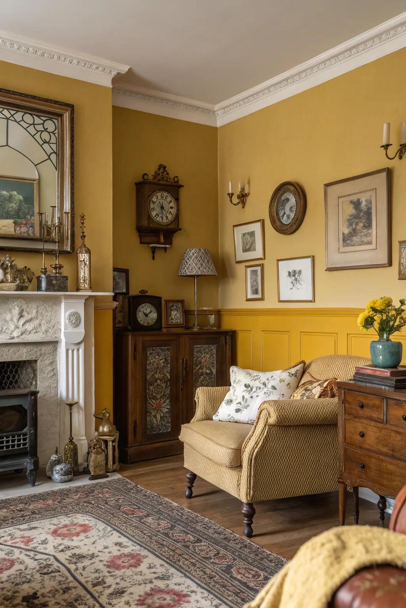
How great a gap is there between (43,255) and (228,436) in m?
1.99

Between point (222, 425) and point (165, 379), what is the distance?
1.25 meters

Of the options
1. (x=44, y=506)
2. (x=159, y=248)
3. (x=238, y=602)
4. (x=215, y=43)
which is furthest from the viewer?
(x=159, y=248)

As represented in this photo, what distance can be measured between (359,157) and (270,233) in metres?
1.08

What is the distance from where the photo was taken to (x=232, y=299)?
522 centimetres

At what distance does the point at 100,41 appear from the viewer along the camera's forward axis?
3947 mm

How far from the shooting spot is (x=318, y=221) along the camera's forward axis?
430cm

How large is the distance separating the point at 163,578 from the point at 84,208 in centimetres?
278

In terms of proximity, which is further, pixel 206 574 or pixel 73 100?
pixel 73 100

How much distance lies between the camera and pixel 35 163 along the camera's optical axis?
403cm

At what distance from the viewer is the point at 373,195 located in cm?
379

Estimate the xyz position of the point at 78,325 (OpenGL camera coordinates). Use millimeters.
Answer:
(-939, -160, -4098)

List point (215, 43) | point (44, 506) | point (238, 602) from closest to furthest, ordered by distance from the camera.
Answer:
point (238, 602)
point (44, 506)
point (215, 43)

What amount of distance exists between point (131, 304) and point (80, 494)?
1663 mm

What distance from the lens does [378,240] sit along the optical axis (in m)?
3.76

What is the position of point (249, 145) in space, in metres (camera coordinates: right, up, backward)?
(0.43, 1.46, -5.00)

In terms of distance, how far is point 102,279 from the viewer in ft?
14.2

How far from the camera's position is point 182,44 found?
399cm

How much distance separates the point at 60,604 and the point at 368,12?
148 inches

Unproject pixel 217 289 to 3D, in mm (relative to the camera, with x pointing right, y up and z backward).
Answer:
(148, 148, -5406)

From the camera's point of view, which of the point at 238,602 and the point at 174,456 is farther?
the point at 174,456

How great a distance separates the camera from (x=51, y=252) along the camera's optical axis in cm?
407
